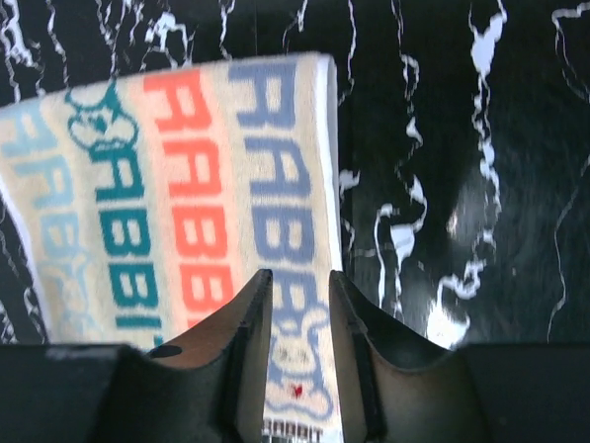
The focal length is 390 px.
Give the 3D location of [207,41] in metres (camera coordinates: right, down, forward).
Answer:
(-0.054, -0.111, 0.242)

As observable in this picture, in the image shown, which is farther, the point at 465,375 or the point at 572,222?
the point at 572,222

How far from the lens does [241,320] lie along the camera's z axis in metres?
0.095

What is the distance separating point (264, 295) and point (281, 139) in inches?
4.85

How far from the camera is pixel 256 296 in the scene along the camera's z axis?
4.48 inches

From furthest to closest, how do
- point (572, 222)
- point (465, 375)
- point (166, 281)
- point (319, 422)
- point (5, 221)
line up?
point (5, 221)
point (166, 281)
point (319, 422)
point (572, 222)
point (465, 375)

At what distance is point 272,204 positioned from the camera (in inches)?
9.39

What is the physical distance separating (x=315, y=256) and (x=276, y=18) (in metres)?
0.141

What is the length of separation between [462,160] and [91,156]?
0.241m

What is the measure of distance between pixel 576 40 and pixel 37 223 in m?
0.362

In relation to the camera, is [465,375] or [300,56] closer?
[465,375]

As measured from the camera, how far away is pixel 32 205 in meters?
0.294

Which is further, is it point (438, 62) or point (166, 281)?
point (166, 281)

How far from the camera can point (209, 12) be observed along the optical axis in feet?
0.781

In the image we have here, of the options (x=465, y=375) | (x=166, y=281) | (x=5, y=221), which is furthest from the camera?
(x=5, y=221)

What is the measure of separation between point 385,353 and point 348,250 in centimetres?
16.6

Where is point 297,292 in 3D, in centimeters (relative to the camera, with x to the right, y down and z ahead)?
(0.2, 4.4, 23.9)

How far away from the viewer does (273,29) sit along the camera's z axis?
0.227 metres

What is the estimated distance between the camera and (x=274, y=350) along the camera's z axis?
10.04 inches

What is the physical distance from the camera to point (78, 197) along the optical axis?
0.283m

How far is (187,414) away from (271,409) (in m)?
0.234

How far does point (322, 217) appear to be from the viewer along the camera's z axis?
0.744 ft

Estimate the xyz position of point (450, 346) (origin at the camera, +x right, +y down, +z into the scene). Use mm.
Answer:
(93, 75, 226)
